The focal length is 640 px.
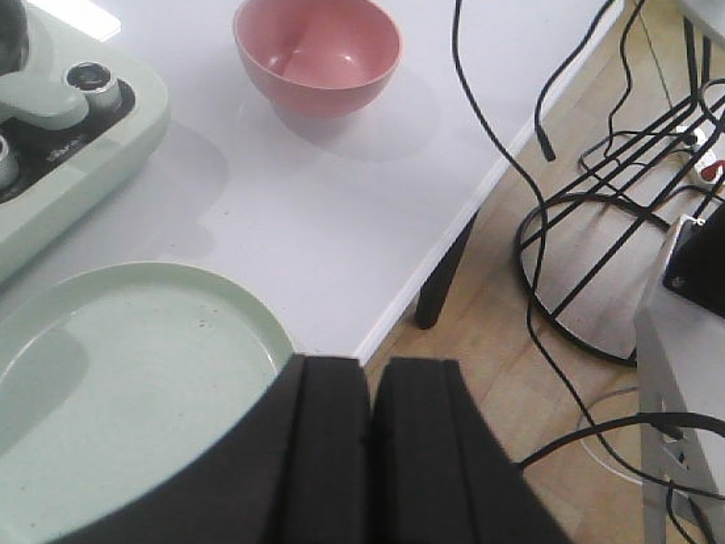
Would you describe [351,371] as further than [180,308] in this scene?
No

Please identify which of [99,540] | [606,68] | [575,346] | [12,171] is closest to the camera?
[99,540]

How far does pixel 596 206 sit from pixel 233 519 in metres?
1.763

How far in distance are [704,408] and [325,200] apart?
12.23 inches

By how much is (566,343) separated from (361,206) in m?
1.078

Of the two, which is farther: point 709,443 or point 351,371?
point 709,443

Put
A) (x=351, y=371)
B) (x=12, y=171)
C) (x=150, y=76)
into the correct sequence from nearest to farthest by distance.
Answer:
(x=351, y=371)
(x=12, y=171)
(x=150, y=76)

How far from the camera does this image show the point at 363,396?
101 mm

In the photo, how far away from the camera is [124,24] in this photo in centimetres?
57.2

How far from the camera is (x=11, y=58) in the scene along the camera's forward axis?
1.382 ft

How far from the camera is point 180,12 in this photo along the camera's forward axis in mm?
594

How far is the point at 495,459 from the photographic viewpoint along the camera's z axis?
85mm

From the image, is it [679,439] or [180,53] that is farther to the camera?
[180,53]

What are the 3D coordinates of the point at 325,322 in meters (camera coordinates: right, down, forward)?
(-0.025, 0.034, 0.434)

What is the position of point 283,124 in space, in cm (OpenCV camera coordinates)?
(-6.6, -12.3, 53.4)

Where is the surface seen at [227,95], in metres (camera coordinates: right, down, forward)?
(-0.113, -0.149, 0.543)

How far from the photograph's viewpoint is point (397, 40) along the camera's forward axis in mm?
541

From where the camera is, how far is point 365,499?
3.09 inches

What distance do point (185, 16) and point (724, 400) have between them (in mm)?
545

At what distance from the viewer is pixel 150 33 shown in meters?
0.570

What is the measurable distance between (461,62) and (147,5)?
295 millimetres

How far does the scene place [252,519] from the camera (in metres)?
0.069

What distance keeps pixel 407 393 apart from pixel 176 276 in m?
0.341
